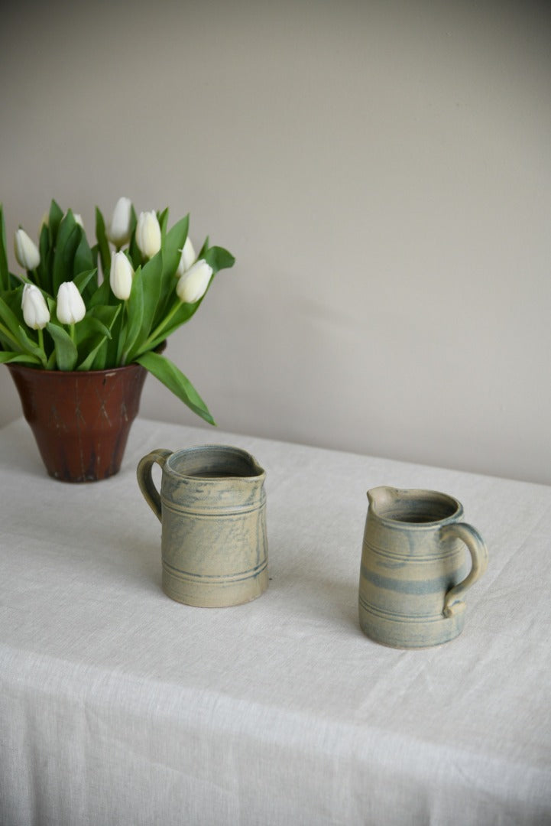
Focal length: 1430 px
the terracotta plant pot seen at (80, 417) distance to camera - 1.56 metres
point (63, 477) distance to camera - 1.61 metres
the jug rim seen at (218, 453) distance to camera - 1.38 metres
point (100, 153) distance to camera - 1.80 metres
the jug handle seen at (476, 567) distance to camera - 1.24 metres
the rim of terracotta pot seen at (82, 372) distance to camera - 1.53 metres
